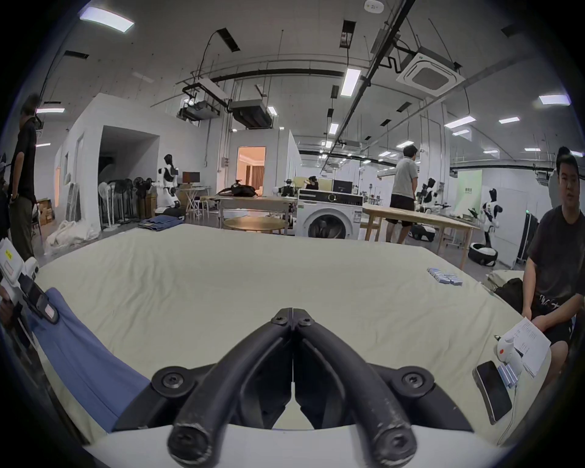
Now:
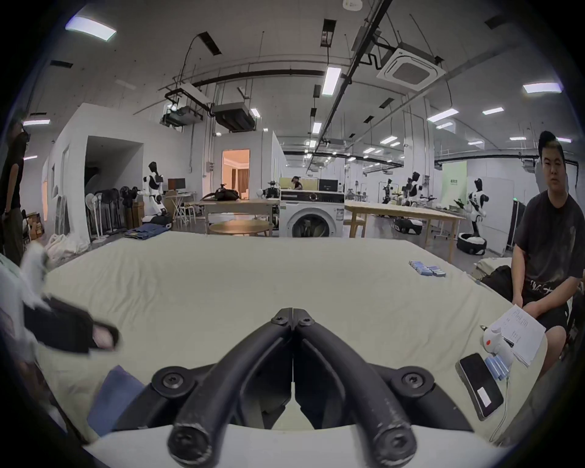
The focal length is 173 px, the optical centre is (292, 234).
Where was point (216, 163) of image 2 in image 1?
[231, 158]
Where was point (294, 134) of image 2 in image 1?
[310, 134]
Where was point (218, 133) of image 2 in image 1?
[235, 130]
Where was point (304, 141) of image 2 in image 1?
[320, 141]
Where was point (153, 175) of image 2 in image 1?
[168, 167]
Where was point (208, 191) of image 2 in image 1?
[223, 186]
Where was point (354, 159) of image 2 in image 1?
[369, 162]
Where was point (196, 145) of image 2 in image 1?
[211, 140]
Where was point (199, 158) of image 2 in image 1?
[214, 153]
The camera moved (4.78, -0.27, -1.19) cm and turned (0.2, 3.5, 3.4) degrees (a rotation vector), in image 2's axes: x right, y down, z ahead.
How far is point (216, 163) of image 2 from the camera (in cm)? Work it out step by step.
Match in image 1: (231, 158)
Lens distortion: too large to triangulate
Depth by eye ≈ 600.7 cm
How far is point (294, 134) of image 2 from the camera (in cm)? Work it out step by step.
Match in image 1: (310, 134)
Lens distortion: too large to triangulate
Depth by eye ≈ 762.1 cm
